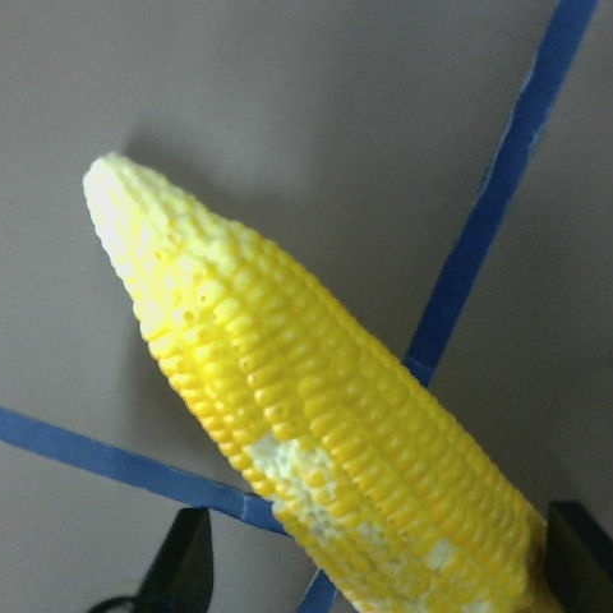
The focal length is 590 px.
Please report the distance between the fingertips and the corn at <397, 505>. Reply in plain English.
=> The Euclidean distance from the gripper fingertips to the corn at <397, 505> is 34 mm.
